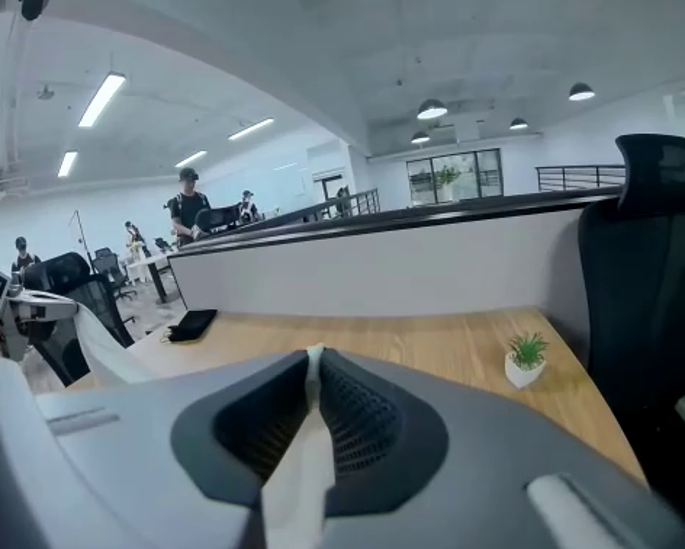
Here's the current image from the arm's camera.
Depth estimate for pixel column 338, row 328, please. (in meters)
Roughly 0.587 meters from the viewpoint.
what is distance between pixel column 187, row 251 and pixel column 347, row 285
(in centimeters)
About 62.4 centimeters, straight-line.
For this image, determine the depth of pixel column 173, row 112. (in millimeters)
Depth: 2810 millimeters.
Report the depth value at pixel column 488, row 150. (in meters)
Pixel column 488, row 150 sits about 4.841 meters away.
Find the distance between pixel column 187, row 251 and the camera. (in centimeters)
The camera is 71.8 centimeters from pixel column 187, row 251.
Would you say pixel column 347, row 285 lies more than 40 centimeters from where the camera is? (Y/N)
Y
